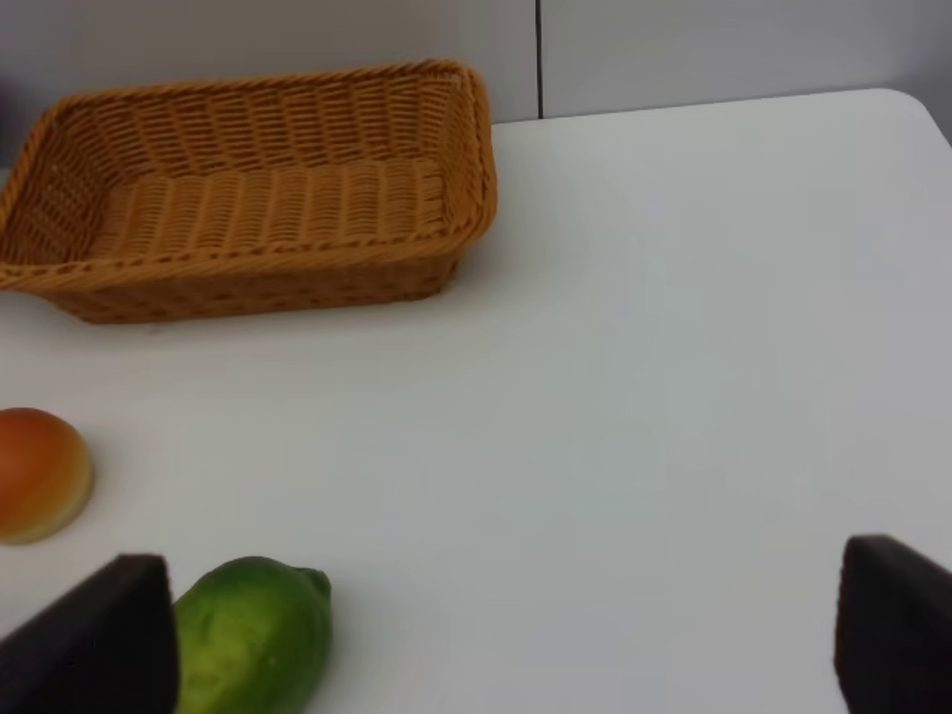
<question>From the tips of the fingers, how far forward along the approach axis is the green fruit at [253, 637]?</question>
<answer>Around 0.178 m</answer>
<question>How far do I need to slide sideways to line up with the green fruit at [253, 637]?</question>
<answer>Left by 0.082 m</answer>
